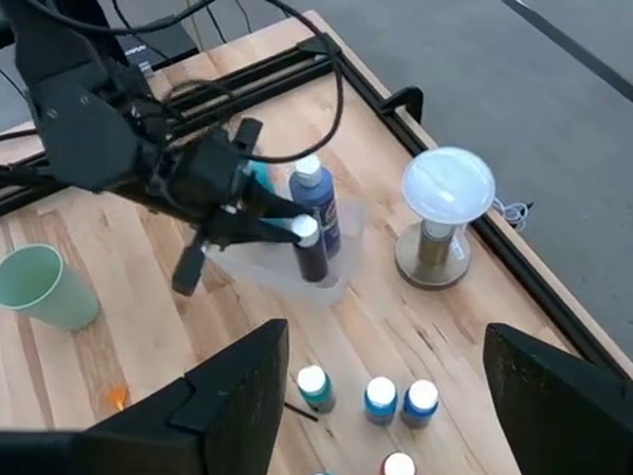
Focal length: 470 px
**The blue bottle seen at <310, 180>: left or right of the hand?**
Left, judging by the image.

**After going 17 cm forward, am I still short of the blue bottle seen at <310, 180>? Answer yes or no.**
yes

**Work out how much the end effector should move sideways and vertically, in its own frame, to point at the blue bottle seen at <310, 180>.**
Shift 5.0 cm to the left and 4.0 cm down.

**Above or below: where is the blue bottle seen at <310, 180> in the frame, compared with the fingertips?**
In the frame, the blue bottle seen at <310, 180> is above the fingertips.

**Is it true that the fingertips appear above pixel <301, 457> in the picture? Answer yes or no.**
Yes.

